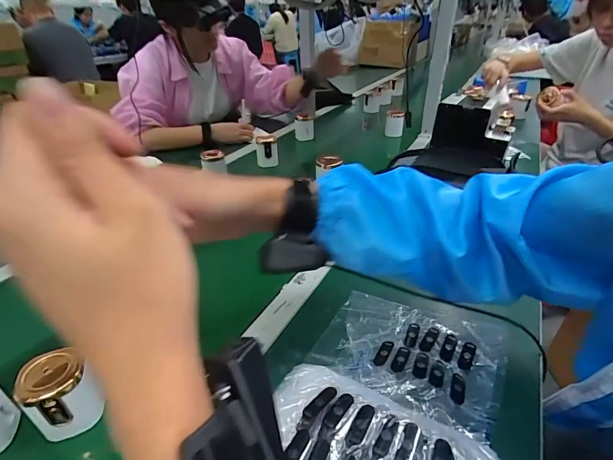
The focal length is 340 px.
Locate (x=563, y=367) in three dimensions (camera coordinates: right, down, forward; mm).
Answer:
(361, 193, 480)

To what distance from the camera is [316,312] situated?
1.597ft

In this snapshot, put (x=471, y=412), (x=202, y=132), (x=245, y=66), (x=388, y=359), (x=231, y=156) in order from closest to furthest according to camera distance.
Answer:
1. (x=471, y=412)
2. (x=388, y=359)
3. (x=231, y=156)
4. (x=202, y=132)
5. (x=245, y=66)

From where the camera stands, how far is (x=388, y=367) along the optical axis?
0.389m

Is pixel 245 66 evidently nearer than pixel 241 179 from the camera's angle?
No

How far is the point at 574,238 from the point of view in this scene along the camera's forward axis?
0.979 ft

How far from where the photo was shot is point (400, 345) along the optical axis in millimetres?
419

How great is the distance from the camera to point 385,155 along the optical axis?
3.825ft

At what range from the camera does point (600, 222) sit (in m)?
0.278

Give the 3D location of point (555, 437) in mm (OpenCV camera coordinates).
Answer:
(301, 250, 413)

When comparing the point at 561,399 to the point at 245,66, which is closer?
the point at 561,399

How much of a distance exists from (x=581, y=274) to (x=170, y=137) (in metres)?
1.019

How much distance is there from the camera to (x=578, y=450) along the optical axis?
0.405 m

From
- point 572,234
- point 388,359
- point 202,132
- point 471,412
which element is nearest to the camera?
point 572,234

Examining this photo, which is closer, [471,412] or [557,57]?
[471,412]

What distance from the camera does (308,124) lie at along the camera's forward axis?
109.6 cm

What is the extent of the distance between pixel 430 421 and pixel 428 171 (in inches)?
18.87

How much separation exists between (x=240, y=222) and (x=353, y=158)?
923 millimetres

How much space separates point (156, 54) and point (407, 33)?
1536mm

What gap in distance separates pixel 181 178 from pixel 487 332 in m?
0.400

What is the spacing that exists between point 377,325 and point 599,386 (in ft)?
0.738

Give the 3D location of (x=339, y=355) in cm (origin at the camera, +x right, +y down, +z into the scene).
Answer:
(4.0, 15.2, 41.6)

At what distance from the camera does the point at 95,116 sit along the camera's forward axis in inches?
6.24
